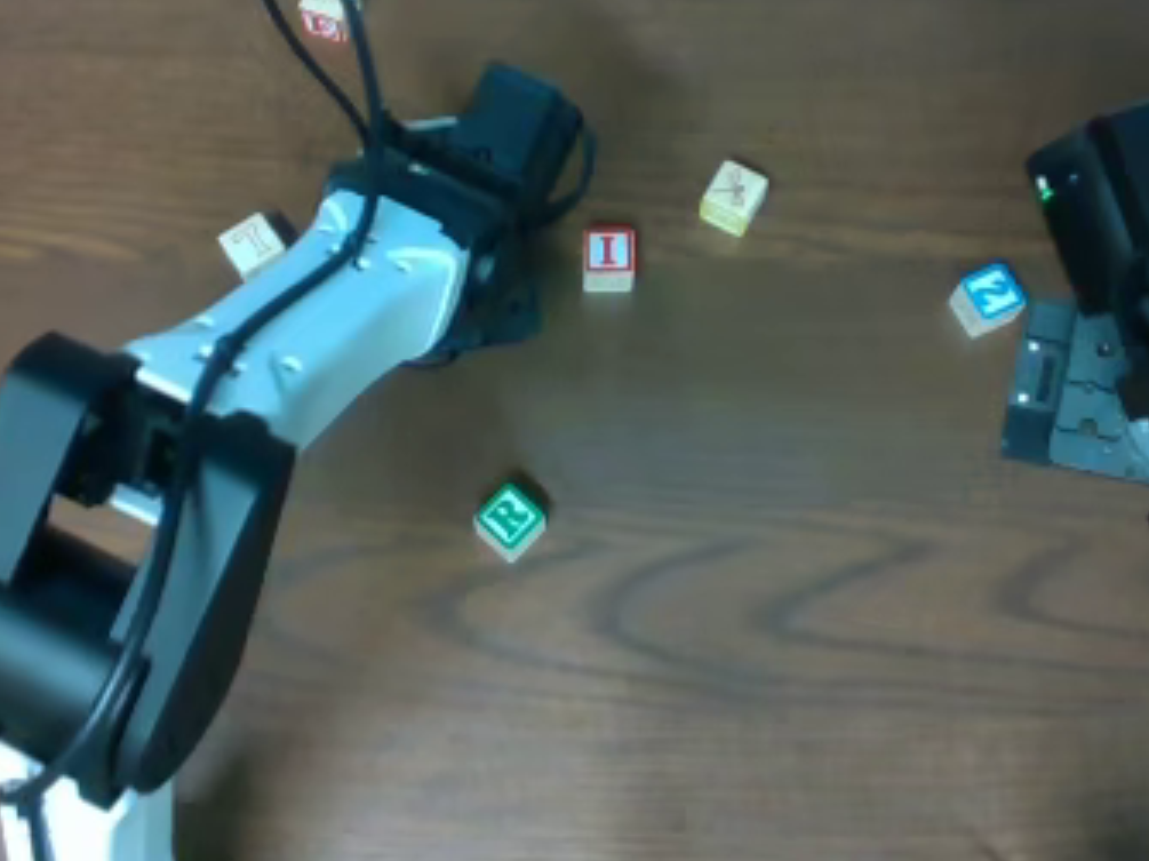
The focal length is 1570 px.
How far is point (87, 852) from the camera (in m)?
0.563
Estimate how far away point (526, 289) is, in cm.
85.1
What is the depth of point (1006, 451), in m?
0.646
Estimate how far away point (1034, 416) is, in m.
0.642
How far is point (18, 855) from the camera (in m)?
0.586
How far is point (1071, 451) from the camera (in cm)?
61.2
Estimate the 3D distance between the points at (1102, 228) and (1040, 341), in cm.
13.1
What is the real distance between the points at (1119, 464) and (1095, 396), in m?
0.028
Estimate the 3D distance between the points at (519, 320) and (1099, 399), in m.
0.337
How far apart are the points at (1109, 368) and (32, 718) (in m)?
0.410
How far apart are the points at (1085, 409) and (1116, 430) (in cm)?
1.4
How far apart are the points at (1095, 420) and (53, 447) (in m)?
0.385
